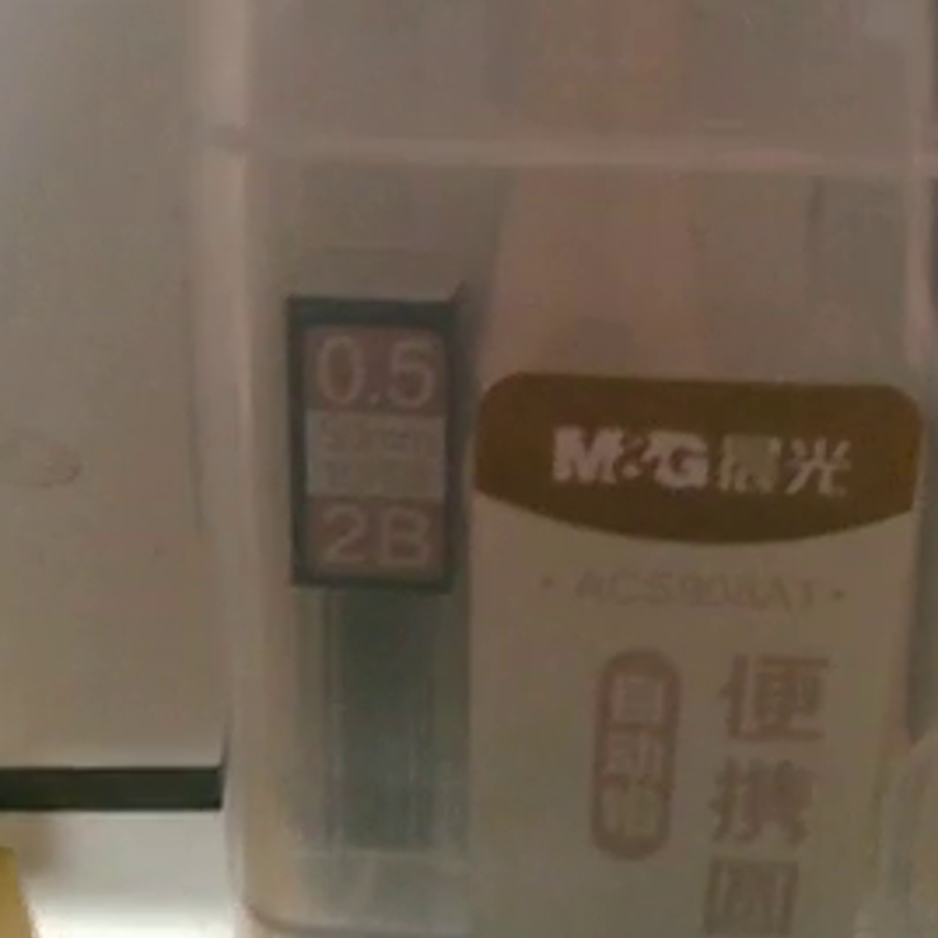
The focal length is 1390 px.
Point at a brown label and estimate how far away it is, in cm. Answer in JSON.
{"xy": [635, 460], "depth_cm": 7.3}
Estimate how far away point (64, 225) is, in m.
0.09
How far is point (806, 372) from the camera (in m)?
0.07
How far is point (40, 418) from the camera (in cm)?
9.2
